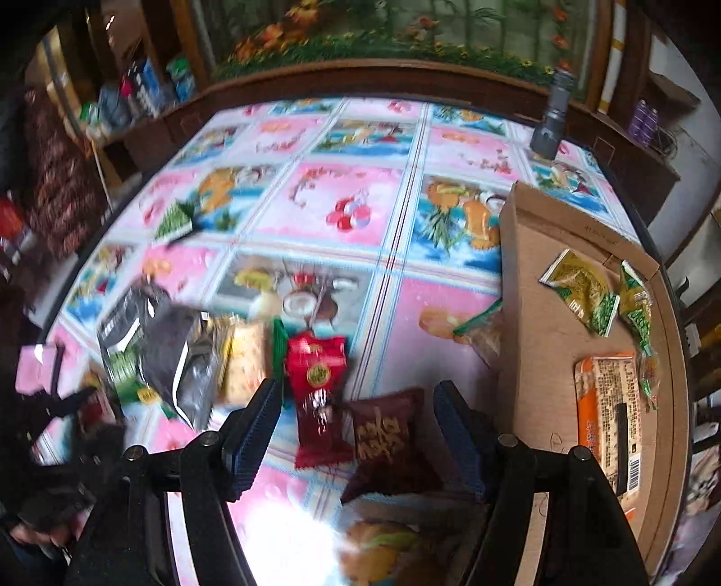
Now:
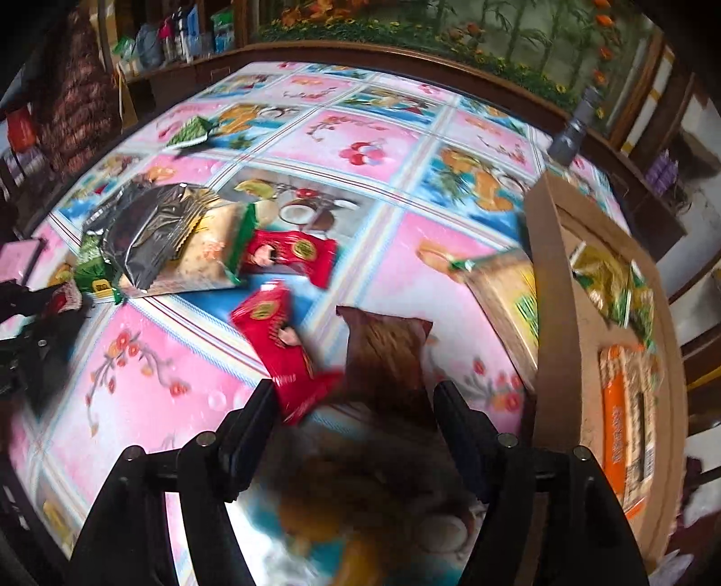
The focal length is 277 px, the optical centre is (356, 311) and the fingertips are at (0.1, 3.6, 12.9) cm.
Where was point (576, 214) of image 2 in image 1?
[558, 221]
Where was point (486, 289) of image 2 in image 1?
[486, 345]
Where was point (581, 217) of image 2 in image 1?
[565, 224]
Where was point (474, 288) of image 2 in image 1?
[477, 347]
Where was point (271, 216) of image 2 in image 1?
[276, 311]
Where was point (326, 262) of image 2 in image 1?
[340, 366]
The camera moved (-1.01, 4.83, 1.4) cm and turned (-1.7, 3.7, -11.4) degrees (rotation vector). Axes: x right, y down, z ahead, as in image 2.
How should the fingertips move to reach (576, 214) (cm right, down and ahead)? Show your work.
Same point in image 1: (558, 221)
Lens distortion: too large to triangulate
Depth by eye ≈ 16.6 cm
Right of the camera ≈ 18.4 cm
Down from the camera ≈ -8.1 cm
From the fingertips = (right, down, depth) − fingertips = (18.4, -8.1, 16.6) − (0.1, 3.6, 12.9) = (18.3, -11.7, 3.7) cm
Would closing now pinch that exact spot? no
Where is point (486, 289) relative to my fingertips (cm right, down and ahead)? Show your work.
Same point in image 1: (486, 345)
Lens distortion: too large to triangulate
Depth by eye ≈ 14.8 cm
Right of the camera ≈ 7.6 cm
Down from the camera ≈ -1.3 cm
From the fingertips = (right, down, depth) − fingertips = (7.6, -1.3, 14.8) − (0.1, 3.6, 12.9) = (7.5, -4.9, 1.9) cm
Would closing now pinch that exact spot? no
